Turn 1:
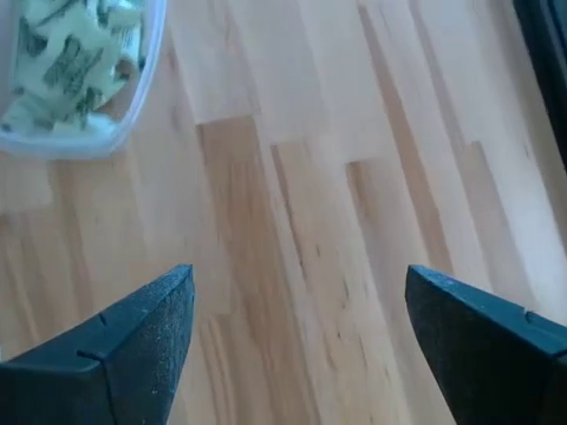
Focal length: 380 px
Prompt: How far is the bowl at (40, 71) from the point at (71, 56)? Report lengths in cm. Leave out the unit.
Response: 2.0

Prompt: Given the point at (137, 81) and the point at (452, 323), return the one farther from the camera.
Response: point at (137, 81)

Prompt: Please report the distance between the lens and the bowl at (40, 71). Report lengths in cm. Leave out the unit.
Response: 19.9

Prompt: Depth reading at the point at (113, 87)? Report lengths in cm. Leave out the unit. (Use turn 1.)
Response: 21.5

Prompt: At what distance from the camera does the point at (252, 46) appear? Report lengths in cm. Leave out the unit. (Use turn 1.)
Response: 25.3

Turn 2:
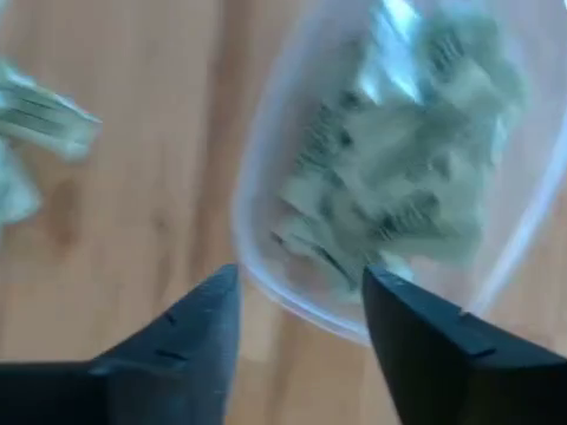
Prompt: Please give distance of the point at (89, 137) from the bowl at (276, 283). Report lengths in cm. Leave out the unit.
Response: 11.1

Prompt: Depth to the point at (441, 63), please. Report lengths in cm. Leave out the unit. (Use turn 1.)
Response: 29.1

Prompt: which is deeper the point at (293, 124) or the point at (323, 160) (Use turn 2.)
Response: point at (293, 124)

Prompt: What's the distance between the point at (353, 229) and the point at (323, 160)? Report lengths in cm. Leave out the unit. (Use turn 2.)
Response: 2.8

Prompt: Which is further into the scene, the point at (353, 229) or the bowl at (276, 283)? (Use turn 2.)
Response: bowl at (276, 283)

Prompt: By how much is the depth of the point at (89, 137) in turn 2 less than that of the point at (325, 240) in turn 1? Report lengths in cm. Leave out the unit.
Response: 7.3

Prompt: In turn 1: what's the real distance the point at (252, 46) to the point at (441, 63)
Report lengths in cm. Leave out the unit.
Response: 14.4

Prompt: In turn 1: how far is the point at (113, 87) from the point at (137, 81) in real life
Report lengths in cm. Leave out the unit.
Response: 2.0

